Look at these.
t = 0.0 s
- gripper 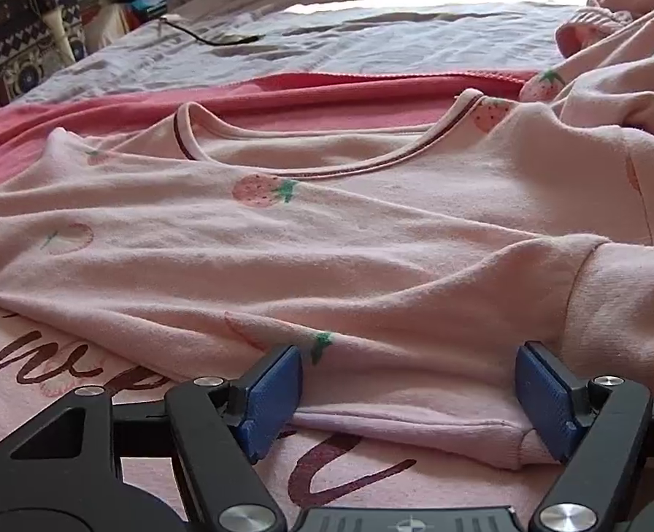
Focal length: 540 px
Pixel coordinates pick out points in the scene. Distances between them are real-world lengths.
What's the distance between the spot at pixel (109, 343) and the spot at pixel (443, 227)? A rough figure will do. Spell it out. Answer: Five inches.
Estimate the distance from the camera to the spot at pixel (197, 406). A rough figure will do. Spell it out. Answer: Four inches.
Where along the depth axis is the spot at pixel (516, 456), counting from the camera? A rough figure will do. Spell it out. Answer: Five inches.
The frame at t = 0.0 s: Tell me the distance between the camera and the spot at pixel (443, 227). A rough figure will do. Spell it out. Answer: Eight inches.
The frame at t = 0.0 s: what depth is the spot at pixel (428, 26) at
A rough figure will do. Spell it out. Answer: Twenty inches.
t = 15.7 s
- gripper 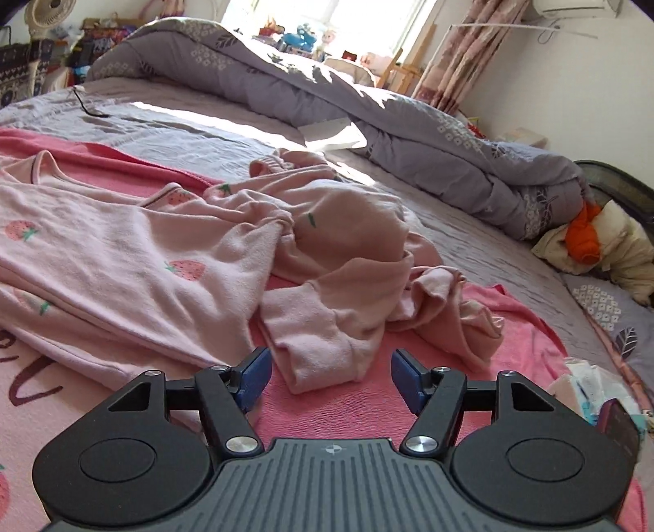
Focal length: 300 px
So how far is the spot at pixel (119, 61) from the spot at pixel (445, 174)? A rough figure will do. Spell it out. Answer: Forty-two inches.
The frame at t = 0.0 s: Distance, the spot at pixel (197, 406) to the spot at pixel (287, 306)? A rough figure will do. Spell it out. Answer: Four inches.
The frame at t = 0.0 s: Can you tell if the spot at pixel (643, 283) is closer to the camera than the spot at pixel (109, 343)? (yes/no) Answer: Yes.
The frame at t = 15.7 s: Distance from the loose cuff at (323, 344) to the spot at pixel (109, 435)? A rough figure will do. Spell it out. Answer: Six inches.
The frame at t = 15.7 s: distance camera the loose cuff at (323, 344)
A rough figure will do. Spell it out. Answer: Eight inches.
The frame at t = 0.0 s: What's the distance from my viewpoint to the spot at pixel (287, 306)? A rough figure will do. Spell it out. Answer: Seven inches.
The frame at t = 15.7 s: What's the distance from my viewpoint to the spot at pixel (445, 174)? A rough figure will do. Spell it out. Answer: Thirty inches.
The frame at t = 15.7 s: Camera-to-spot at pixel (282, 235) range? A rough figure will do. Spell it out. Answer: Nine inches.
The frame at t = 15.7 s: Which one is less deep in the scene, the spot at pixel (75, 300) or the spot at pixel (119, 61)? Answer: The spot at pixel (75, 300).
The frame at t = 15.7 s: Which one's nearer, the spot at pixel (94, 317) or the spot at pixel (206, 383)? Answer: The spot at pixel (206, 383).
